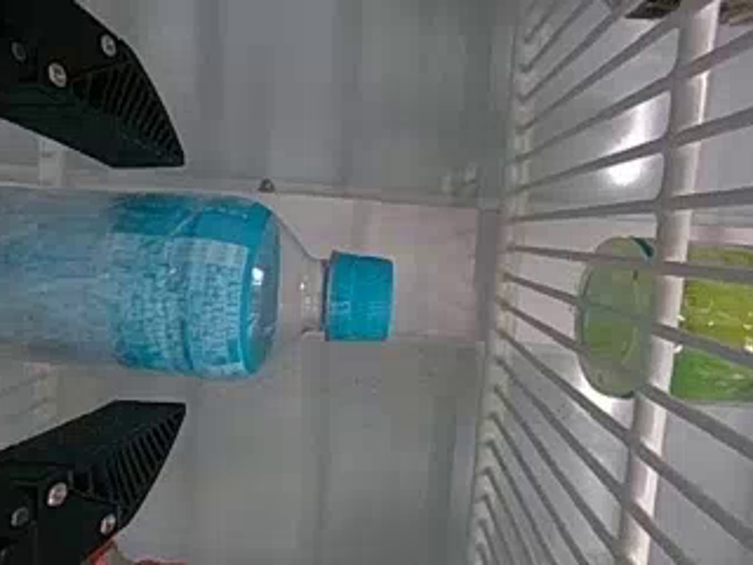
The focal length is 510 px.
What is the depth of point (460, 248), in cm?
32.5
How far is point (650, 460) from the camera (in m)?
0.136
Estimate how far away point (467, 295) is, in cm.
32.6
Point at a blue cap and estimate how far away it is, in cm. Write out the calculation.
Pixel: (361, 276)
Edge pixels: (357, 339), (362, 257)
Span in the image = √((362 - 357)² + (339 - 257)²) = 82 px
Actual span ≈ 2.8 cm
Depth = focal length × actual span / span in the image = 510 × 2.8 / 82 = 17.4 cm
